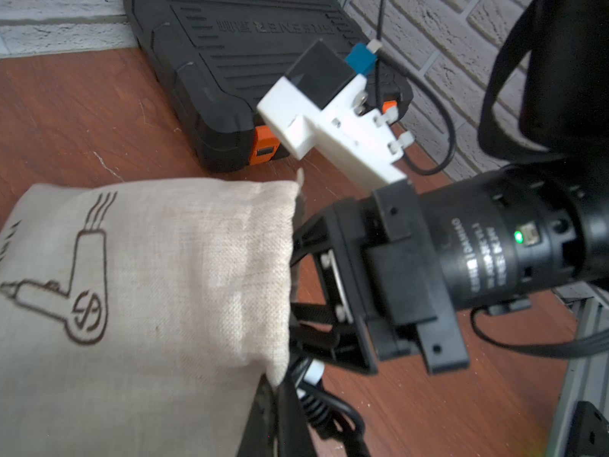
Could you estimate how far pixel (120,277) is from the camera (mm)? About 121 millimetres
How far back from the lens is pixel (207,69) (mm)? About 275 millimetres
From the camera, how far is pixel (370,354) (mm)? About 107 millimetres
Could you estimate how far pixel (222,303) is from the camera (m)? About 0.101 metres
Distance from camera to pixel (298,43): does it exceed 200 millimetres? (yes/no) Yes
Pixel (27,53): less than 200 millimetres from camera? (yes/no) No
